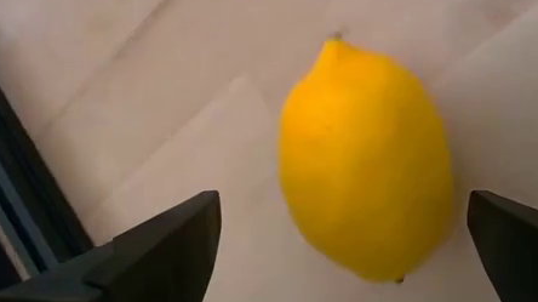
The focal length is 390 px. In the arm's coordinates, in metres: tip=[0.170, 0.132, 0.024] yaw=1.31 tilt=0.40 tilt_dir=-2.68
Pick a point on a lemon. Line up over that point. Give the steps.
Lemon: pixel (366, 161)
Spot straight below the gripper: (345, 215)
Error right in the picture ≈ 0.008 m
Error up in the picture ≈ 0.017 m
Picture right, in the arm's axes = (cos(yaw), sin(yaw)) = (cos(1.31), sin(1.31)) = (0.258, 0.966)
Picture up, in the arm's axes = (-sin(yaw), cos(yaw)) = (-0.966, 0.258)
Move = error right · picture right + error up · picture up = 0.008 · (0.258, 0.966) + 0.017 · (-0.966, 0.258) = (-0.014, 0.012) m
Target = tip + move = (0.170, 0.132) + (-0.014, 0.012) = (0.156, 0.144) m
Length of the move = √((-0.014)² + 0.012²) = 0.018 m
Lined up to begin with (within 0.02 m)? 0.018 < 0.02, so yes
